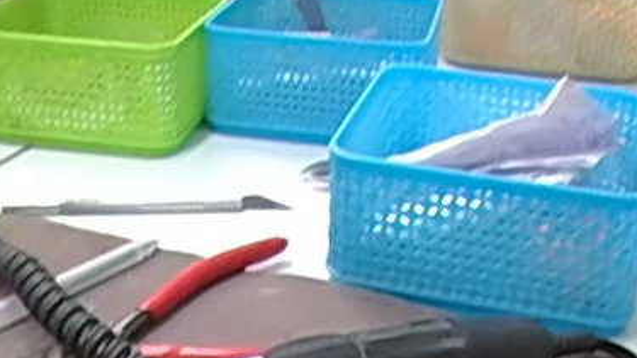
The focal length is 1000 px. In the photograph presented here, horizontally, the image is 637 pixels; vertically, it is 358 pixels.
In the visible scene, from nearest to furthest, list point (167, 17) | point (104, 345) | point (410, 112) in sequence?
point (104, 345) → point (410, 112) → point (167, 17)

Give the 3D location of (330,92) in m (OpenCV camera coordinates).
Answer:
(0.007, -0.048, 0.559)

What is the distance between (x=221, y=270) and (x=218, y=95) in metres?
0.163

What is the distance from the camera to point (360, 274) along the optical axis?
415 mm

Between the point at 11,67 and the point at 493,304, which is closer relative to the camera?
the point at 493,304

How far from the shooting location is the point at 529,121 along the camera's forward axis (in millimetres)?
418

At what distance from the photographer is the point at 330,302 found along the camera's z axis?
1.328ft

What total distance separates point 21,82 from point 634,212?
0.328 meters

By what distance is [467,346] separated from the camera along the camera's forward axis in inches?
13.32

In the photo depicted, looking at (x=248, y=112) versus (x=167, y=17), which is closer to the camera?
(x=248, y=112)

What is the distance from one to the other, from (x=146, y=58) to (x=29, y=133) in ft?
0.271

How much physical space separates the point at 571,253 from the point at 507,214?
0.029 m

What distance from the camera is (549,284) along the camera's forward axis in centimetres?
39.4

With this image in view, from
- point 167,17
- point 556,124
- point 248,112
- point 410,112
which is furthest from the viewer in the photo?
point 167,17

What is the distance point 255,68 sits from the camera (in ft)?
1.835

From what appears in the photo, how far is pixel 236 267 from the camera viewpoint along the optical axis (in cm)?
43.8

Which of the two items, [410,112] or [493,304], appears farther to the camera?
[410,112]

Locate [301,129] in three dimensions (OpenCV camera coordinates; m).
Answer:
(-0.010, -0.028, 0.568)

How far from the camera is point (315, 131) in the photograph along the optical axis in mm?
566

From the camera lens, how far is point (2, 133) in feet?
1.806

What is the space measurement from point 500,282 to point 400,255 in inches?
1.62

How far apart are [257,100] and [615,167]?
0.200 meters

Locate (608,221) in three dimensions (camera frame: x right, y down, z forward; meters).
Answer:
(0.109, 0.016, 0.377)
